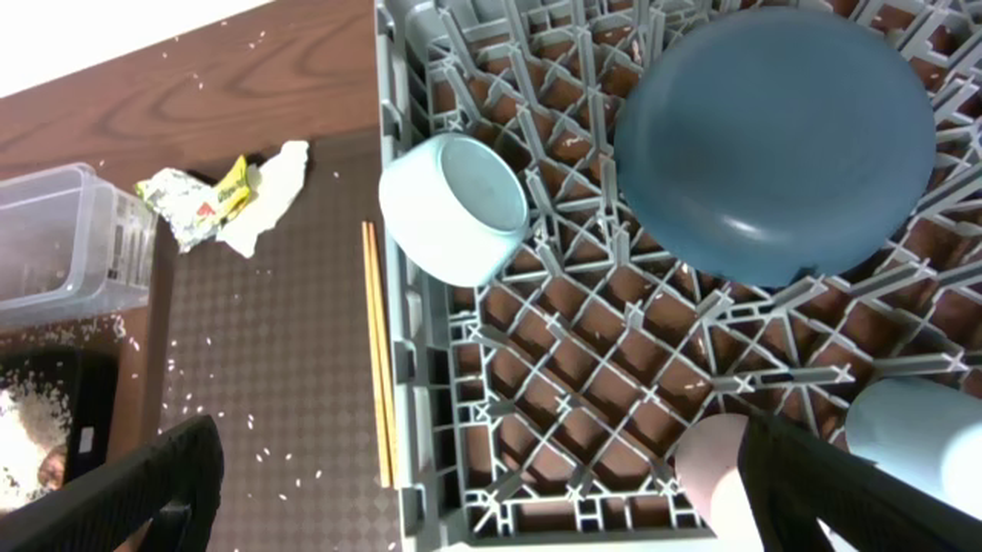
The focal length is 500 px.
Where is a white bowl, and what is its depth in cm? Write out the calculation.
Location: (451, 197)
Endpoints: (404, 157), (507, 260)
Apparent size = √((507 − 404)² + (260 − 157)²) = 146 px
Actual size ≈ 10.2 cm
Distance = focal length × actual size ÷ apparent size = 500 × 10.2 ÷ 146 = 34.9 cm
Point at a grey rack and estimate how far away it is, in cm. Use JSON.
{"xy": [557, 59], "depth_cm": 44.7}
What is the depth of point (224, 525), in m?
0.451
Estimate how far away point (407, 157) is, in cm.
35.5
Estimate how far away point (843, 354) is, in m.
0.347
